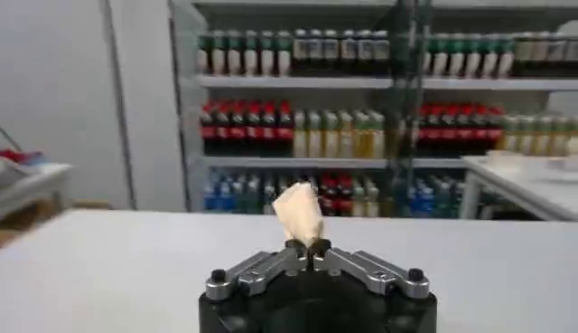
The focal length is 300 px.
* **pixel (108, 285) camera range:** 43.3cm
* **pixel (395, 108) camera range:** 130.2cm
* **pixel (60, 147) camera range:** 200.7cm
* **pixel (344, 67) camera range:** 134.4cm
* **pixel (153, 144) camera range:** 199.1cm
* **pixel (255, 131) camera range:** 136.1cm
